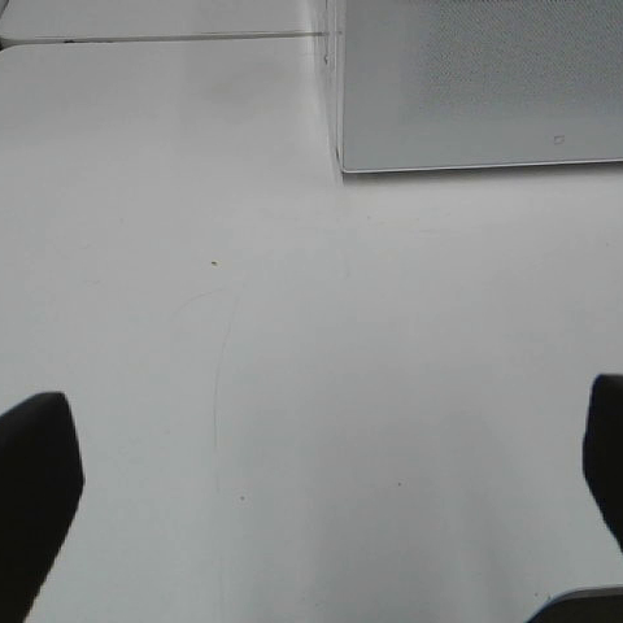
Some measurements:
* **hand-frame displacement to the microwave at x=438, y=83:** Right 8.3 cm; up 4.2 cm; forward 39.3 cm.
